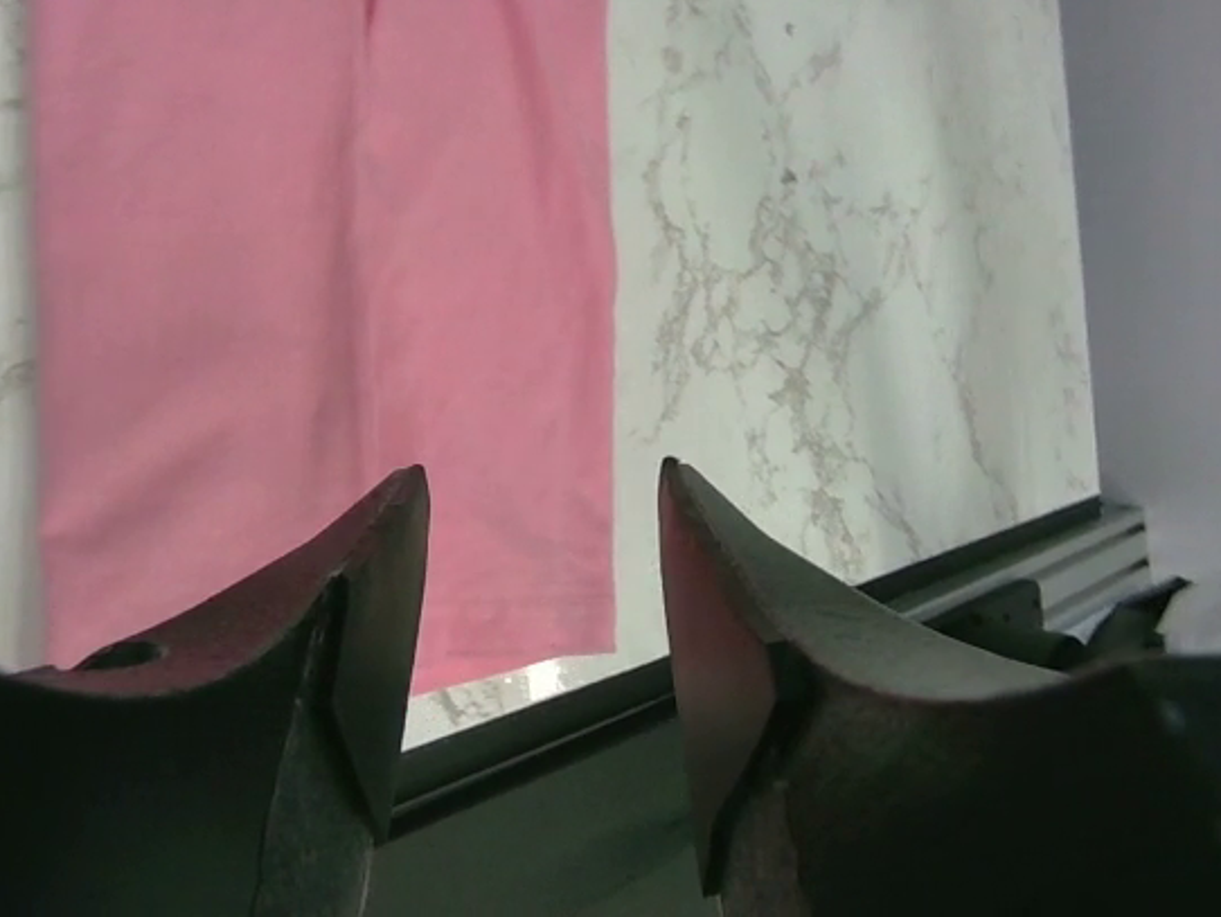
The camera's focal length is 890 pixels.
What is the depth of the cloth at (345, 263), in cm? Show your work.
True size ≈ 22.6 cm
Edge pixels: (37, 263), (613, 263)
Apparent size = 613 - 37 = 576 px
Depth = focal length × true size / apparent size = 890 × 22.6 / 576 = 34.9 cm
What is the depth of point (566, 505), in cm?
37.8
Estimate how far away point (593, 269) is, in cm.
39.2
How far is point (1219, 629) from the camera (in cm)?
42.0
